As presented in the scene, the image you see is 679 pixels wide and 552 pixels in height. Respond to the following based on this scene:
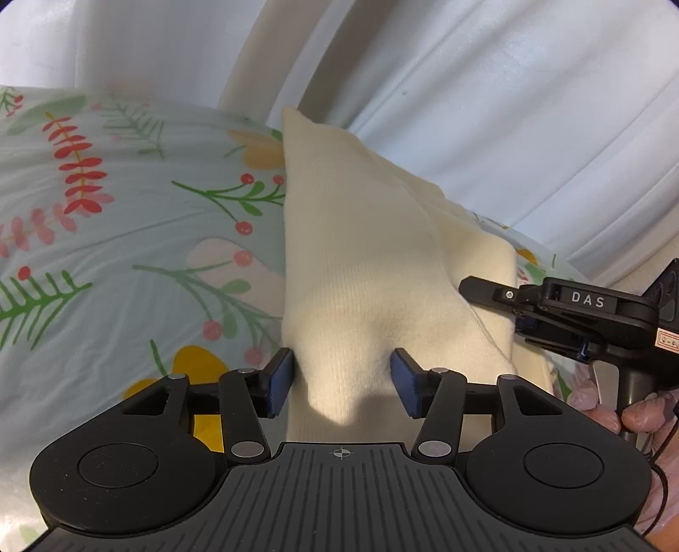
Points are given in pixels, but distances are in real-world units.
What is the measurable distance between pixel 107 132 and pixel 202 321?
0.191 m

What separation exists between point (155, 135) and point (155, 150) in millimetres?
20

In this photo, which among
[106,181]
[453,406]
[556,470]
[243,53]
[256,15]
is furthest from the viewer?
[243,53]

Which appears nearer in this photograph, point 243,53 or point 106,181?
point 106,181

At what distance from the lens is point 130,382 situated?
0.422ft

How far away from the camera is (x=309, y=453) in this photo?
0.060 metres

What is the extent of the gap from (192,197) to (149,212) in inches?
1.39

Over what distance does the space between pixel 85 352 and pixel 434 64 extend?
14.99 inches

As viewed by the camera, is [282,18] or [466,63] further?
[466,63]

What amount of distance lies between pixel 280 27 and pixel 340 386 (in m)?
0.296

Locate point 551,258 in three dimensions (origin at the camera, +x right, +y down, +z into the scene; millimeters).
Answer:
(411, -44, 519)

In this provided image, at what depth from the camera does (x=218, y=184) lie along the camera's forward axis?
0.226 m

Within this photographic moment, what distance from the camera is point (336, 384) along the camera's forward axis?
0.441ft

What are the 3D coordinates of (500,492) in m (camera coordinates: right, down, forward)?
(0.030, 0.040, 0.044)

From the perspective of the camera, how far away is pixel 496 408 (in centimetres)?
8.1

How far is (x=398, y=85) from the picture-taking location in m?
0.294

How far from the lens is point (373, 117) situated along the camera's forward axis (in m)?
0.329

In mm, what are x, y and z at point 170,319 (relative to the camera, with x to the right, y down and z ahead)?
(-95, 21, 159)

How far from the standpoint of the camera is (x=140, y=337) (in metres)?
0.144

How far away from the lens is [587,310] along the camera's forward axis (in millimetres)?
145

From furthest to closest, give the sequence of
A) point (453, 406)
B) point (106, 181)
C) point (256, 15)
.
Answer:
point (256, 15), point (106, 181), point (453, 406)

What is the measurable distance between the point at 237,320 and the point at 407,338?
9.7cm

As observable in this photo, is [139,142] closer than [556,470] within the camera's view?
No
